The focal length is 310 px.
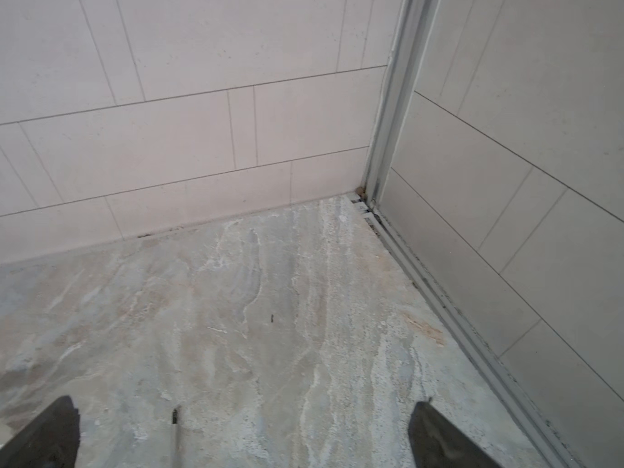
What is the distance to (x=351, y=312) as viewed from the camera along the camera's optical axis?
0.407 metres

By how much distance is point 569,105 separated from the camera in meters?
0.319

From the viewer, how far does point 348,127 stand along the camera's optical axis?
524 millimetres

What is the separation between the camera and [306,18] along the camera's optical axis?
15.58 inches

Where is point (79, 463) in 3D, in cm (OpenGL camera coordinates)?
(-22.8, -21.1, -26.2)

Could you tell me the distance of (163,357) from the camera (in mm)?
341

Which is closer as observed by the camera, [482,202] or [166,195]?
[482,202]

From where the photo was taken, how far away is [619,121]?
29.2 centimetres

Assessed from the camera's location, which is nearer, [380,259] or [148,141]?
[148,141]

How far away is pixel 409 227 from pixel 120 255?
1.543ft

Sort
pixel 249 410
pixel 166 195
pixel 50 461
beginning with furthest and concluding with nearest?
pixel 166 195 → pixel 249 410 → pixel 50 461

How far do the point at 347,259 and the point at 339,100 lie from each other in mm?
227

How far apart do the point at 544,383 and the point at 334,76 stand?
0.431 m

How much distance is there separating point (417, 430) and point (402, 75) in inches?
18.61

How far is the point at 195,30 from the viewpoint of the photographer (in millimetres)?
349

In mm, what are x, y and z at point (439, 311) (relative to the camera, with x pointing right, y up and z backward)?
(161, -96, -443)

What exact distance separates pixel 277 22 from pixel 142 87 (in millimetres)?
186

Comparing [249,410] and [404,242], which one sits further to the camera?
[404,242]

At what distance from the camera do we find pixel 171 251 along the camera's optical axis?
44.8 centimetres

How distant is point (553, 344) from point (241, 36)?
47.4cm

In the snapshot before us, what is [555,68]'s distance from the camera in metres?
0.321

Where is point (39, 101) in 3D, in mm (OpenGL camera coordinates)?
(-328, 150, -317)

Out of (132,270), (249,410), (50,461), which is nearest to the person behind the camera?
(50,461)
